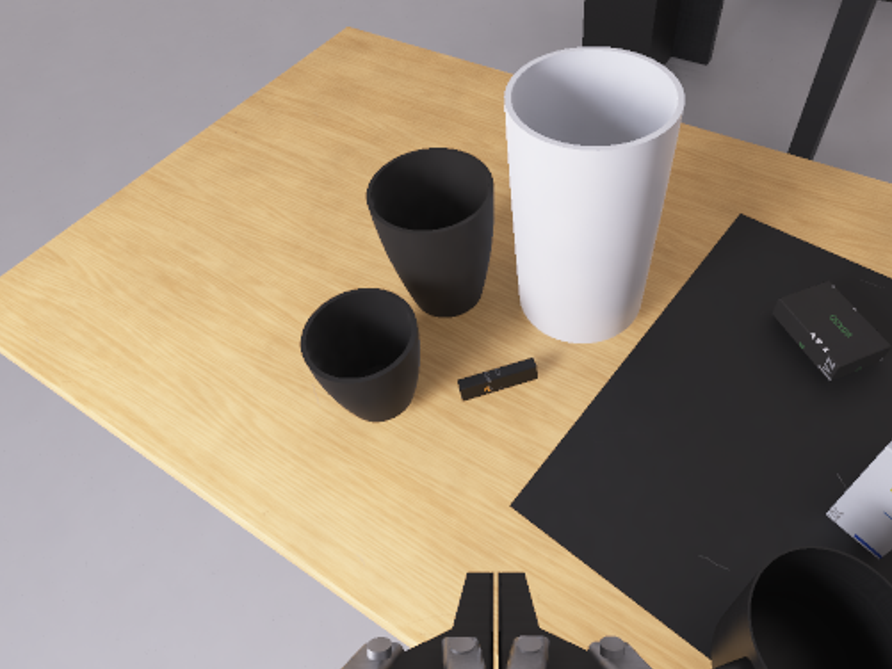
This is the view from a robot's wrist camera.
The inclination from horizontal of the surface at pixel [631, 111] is 89 deg.
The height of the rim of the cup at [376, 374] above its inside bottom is 0.070 m.
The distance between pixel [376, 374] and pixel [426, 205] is 0.158 m.
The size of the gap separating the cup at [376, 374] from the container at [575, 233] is 0.084 m.
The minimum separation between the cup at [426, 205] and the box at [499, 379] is 0.060 m.
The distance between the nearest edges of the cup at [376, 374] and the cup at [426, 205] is 0.024 m.
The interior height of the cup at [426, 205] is 0.104 m.
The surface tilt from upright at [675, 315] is 90 deg.
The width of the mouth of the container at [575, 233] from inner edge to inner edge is 0.094 m.
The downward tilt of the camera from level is 54 deg.
